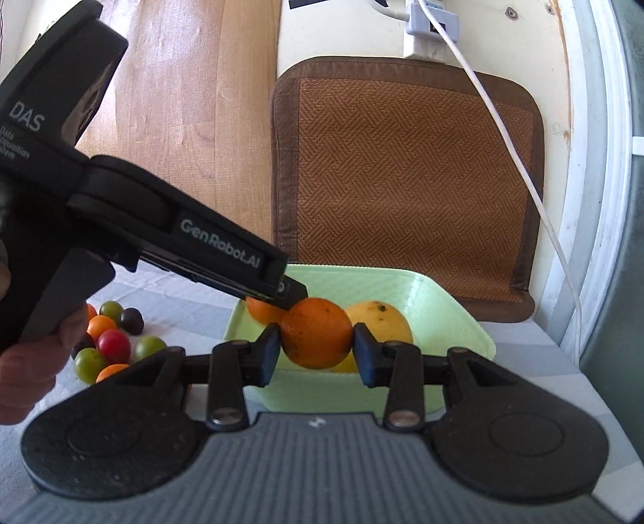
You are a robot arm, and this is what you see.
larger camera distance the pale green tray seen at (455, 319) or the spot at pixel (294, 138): The spot at pixel (294, 138).
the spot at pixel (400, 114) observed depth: 33.1 centimeters.
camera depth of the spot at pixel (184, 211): 8.7 centimeters.
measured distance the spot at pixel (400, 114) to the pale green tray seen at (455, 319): 25.2 centimeters.
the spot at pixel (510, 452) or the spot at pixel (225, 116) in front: The spot at pixel (510, 452).
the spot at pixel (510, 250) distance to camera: 36.5 centimeters.
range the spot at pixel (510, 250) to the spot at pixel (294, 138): 33.8 centimeters.
